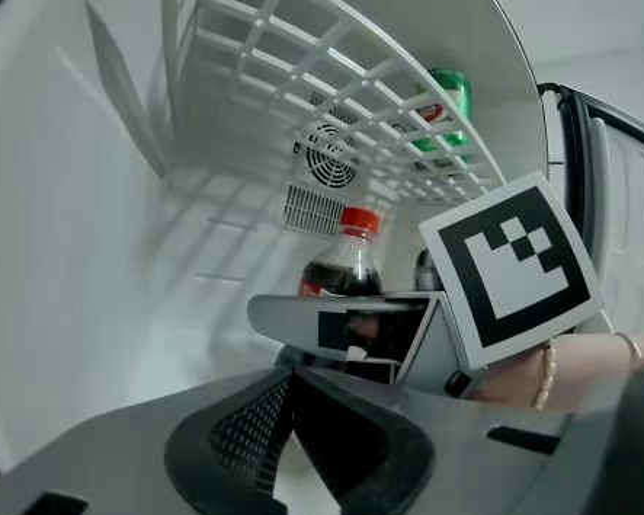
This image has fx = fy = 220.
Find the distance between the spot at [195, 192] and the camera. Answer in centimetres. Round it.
19 cm
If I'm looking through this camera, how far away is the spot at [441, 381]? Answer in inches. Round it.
3 in
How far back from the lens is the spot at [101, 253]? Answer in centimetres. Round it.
6 cm
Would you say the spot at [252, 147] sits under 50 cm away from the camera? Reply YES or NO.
YES
